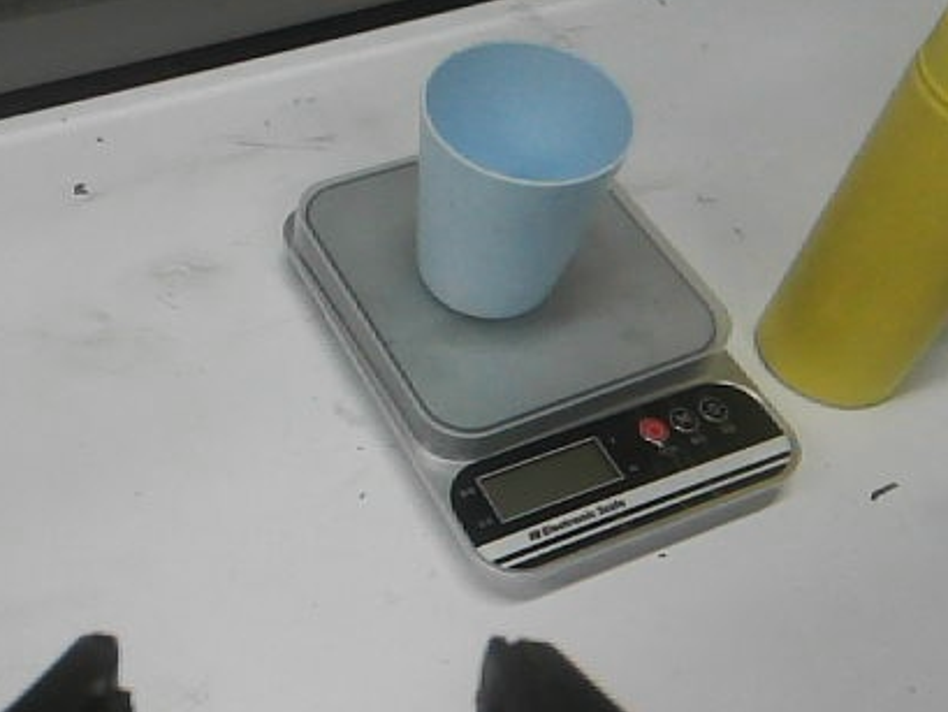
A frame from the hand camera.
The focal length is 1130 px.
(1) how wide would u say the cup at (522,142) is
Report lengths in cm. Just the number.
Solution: 6.5
